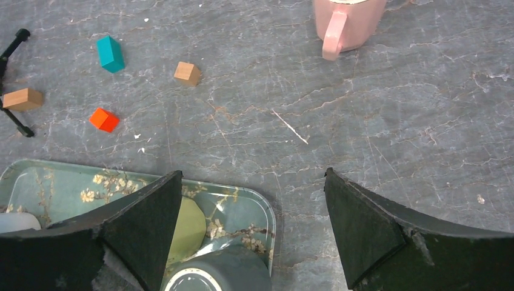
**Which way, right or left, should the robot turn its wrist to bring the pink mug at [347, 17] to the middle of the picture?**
Right

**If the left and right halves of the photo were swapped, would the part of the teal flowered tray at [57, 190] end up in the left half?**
No

